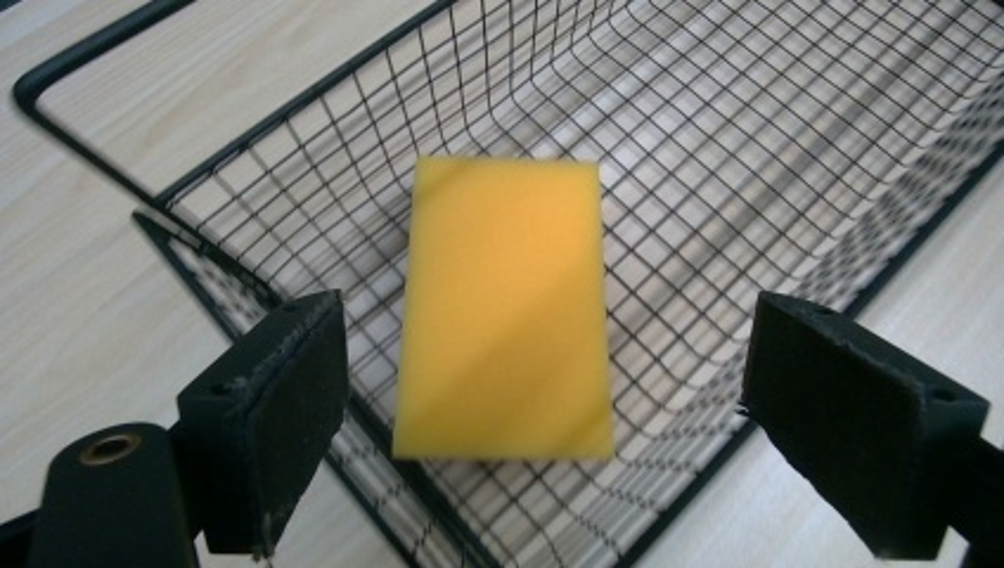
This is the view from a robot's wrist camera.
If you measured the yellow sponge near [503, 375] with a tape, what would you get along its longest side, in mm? It measures roughly 102 millimetres.
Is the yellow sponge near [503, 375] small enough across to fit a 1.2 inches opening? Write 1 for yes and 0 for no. 0
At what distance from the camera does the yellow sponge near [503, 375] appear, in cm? About 15.9 centimetres from the camera.
